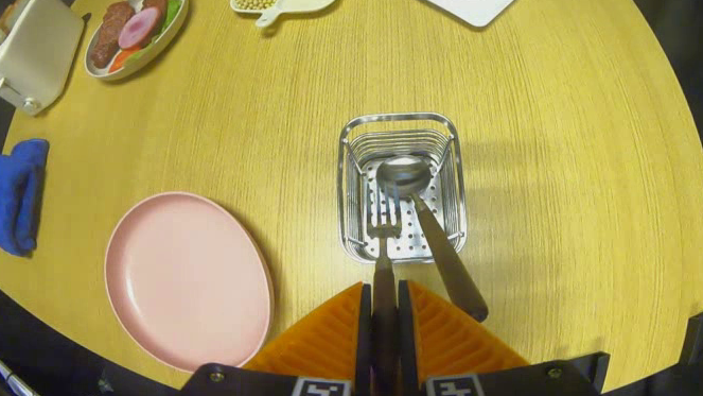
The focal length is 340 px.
Question: Along the viewing direction, how far away is the spot at (594, 58) (centimeters)?
Answer: That's 29 centimetres.

Question: What's the distance to the spot at (416, 169) from the camera position (centimeters)?
Answer: It's about 27 centimetres away.

Question: Along the viewing direction, how far away is the spot at (268, 217) (centimeters)?
Answer: The spot at (268, 217) sits about 31 centimetres away.

Question: Judging from the image, how far is the spot at (331, 234) from the spot at (416, 169) (centimeters)?
Answer: Estimated: 10 centimetres.

Question: Taking depth into account, what's the distance between the spot at (268, 217) and the spot at (472, 245) (centimeters)?
Answer: Looks like 18 centimetres.

Question: Where along the depth axis is the spot at (133, 258), counting from the camera (centimeters)?
Answer: The depth is 31 centimetres.

